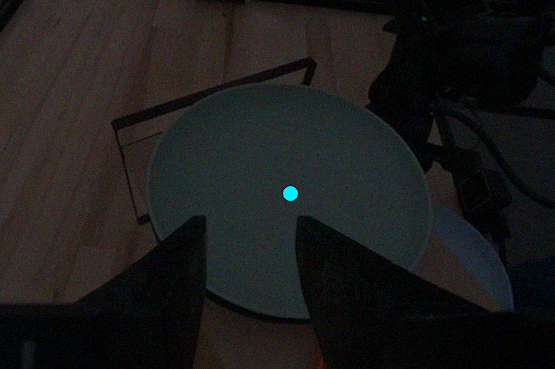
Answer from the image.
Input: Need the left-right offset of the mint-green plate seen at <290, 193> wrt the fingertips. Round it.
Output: right by 0.04 m
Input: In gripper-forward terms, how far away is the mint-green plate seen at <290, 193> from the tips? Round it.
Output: about 0.16 m
